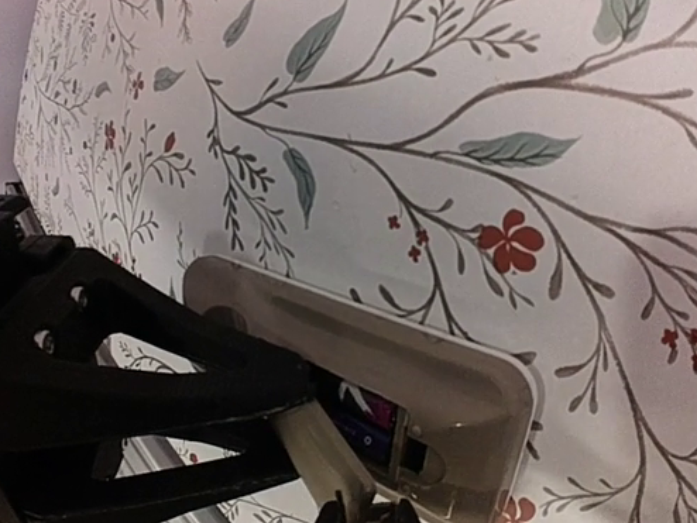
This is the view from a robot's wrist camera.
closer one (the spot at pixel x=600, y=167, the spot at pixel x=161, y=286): the spot at pixel x=600, y=167
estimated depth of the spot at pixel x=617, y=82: 8.6 centimeters
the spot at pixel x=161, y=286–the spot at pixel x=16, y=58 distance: 49.1 centimeters
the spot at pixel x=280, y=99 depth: 15.5 centimeters
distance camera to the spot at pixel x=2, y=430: 8.1 centimeters
